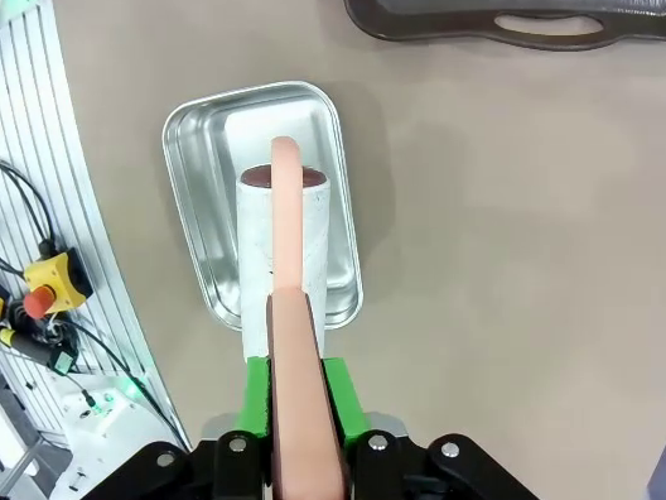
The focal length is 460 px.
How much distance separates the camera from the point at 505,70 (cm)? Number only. 30.5
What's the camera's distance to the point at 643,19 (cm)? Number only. 25.3
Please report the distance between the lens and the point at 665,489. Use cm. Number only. 145.4
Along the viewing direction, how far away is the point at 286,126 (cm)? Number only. 34.4
